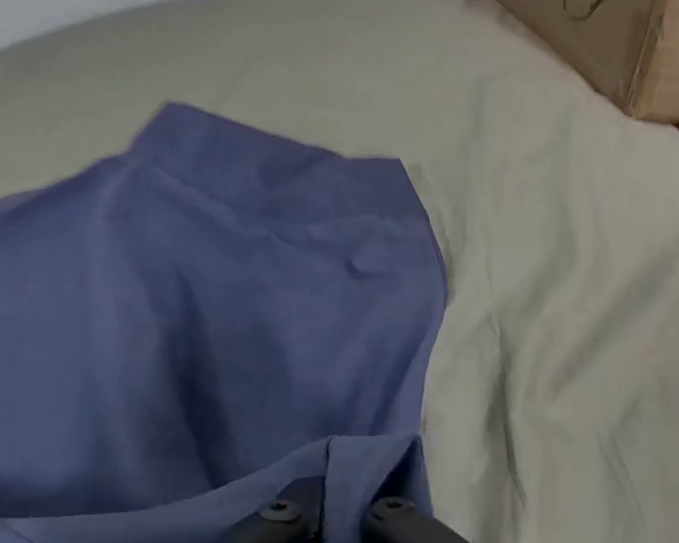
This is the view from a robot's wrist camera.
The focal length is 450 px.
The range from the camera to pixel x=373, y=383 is 0.191 meters.
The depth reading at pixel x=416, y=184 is 0.293 meters.
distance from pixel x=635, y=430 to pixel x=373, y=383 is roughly 0.125 meters
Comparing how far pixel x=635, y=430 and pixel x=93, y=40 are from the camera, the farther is pixel x=93, y=40.
